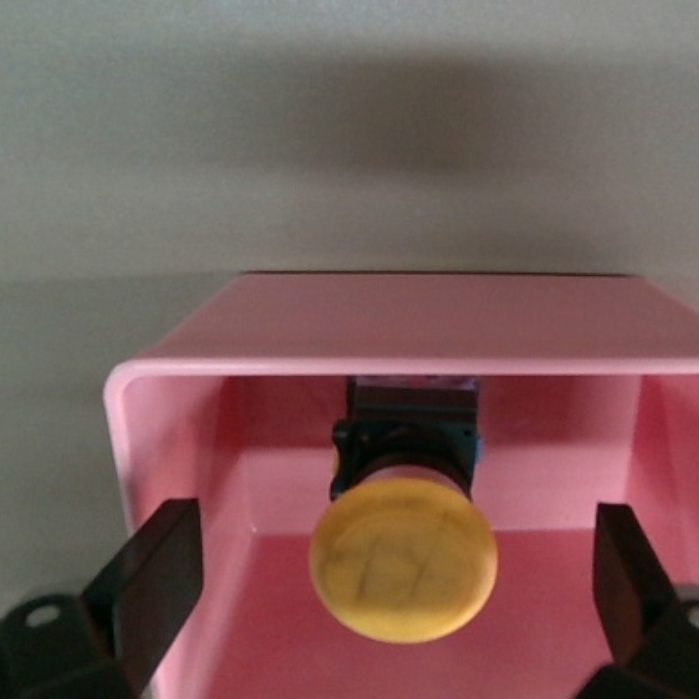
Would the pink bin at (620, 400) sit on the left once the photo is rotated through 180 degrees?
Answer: yes
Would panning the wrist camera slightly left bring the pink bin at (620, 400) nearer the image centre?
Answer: no
